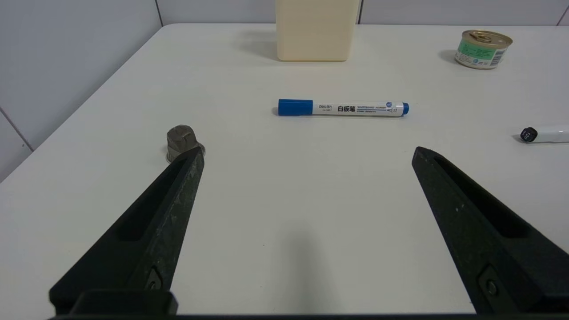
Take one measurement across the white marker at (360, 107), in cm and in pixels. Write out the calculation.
Real span ≈ 14.4 cm
Opposite edges: (278, 107), (408, 108)
Span in pixels = sqrt((408 - 278)^2 + (108 - 107)^2) = 130 px
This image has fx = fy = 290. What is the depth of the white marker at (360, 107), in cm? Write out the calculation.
Distance = focal length * real span / span in pixels = 290 * 14.4 / 130 = 32.1 cm
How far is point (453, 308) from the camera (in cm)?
16.7
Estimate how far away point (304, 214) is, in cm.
21.9
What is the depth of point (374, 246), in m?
0.198
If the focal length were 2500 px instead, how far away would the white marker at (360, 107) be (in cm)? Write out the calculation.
Distance = focal length * real span / span in pixels = 2500 * 14.4 / 130 = 276.9 cm
